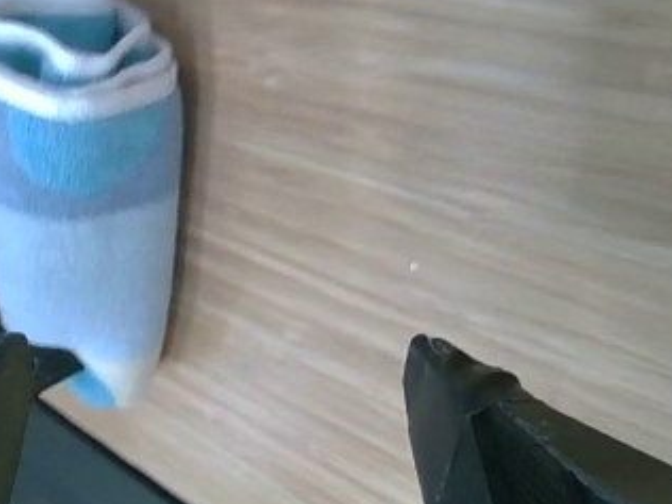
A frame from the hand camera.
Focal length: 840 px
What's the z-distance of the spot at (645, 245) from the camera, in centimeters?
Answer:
17.6 cm
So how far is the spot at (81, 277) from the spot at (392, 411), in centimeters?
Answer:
10.0 cm
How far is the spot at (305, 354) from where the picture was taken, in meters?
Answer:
0.255 m
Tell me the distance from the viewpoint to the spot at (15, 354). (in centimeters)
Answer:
13.3 cm
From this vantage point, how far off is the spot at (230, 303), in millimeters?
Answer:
270 mm
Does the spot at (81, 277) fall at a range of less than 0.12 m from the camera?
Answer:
No
